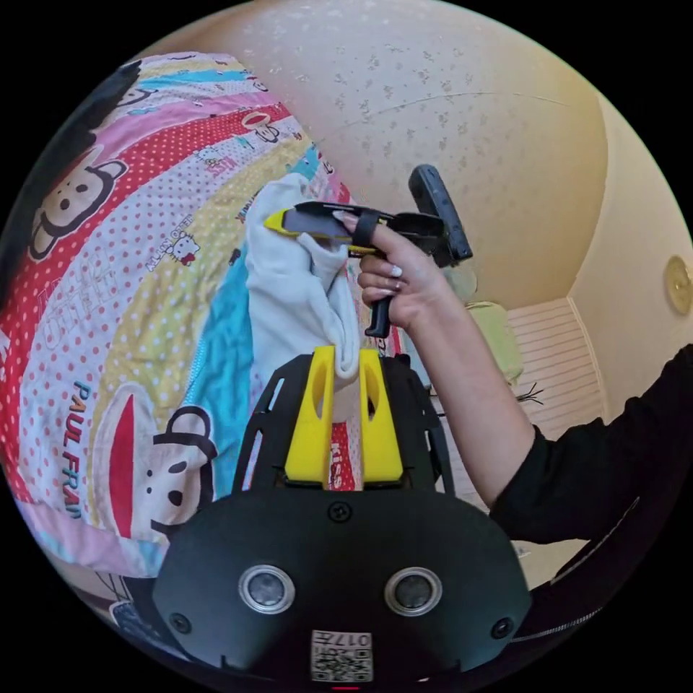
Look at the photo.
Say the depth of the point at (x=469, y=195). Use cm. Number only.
112.1

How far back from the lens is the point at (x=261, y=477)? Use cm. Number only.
5.8

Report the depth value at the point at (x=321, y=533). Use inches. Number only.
1.6

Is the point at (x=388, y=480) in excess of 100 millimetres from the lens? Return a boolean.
False

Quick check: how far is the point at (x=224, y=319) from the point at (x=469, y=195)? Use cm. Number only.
180.3

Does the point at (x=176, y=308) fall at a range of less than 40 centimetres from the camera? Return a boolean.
True

